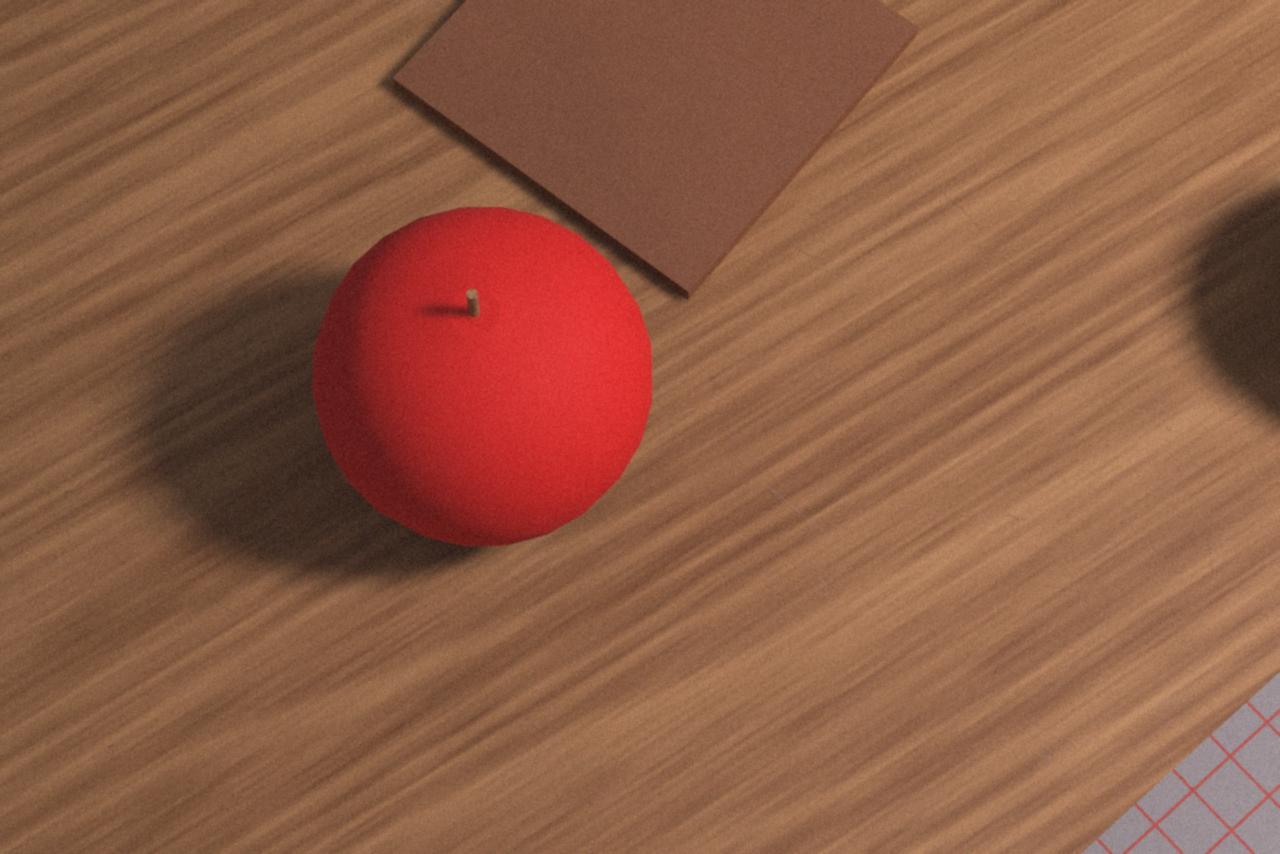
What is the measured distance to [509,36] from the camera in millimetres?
652

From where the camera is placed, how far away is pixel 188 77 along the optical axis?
0.65 m

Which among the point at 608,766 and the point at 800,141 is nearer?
the point at 608,766

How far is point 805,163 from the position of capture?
64.3cm

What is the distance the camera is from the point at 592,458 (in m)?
0.56

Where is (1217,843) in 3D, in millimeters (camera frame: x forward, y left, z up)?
(578, -138, -99)

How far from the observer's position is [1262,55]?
0.66m

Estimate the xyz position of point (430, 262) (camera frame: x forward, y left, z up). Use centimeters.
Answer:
(55.3, 4.8, 3.7)

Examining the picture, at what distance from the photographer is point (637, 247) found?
2.064ft

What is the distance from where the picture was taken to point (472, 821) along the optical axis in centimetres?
58.0

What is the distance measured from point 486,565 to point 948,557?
0.377 ft

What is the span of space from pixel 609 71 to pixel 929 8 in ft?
0.30

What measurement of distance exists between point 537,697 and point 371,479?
72mm

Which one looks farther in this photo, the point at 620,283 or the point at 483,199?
the point at 483,199

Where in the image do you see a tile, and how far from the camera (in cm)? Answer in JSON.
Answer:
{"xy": [655, 107], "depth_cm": 64.4}

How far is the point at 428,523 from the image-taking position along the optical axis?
0.56 meters

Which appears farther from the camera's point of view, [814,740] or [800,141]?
[800,141]

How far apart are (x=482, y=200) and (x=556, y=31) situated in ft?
0.17
